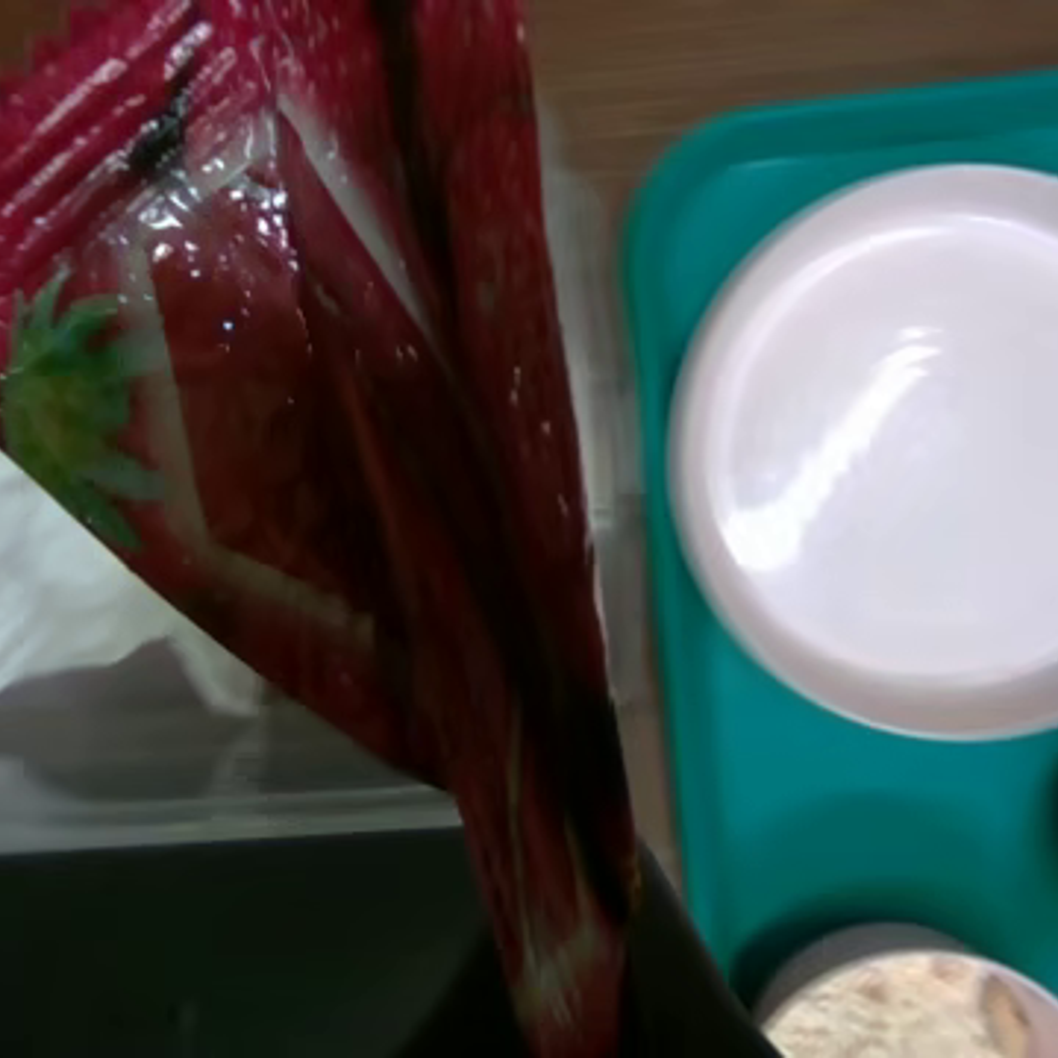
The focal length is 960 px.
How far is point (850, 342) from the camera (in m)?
0.323
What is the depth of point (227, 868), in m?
0.340
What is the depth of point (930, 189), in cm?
30.6
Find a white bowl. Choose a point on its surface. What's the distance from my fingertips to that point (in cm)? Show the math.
Where the fingertips would meet: pixel (582, 870), depth ≈ 9.5 cm
White bowl: pixel (962, 401), depth ≈ 32.5 cm
Ahead = object depth - fingertip depth = 32.5 - 9.5 = 23.0 cm
Right of the fingertips ≈ 12.7 cm
Down from the fingertips ≈ -7.9 cm
Total distance = sqrt(ahead^2 + right^2 + down^2) = sqrt(23.0^2 + 12.7^2 + (-7.9)^2) = 27.4 cm
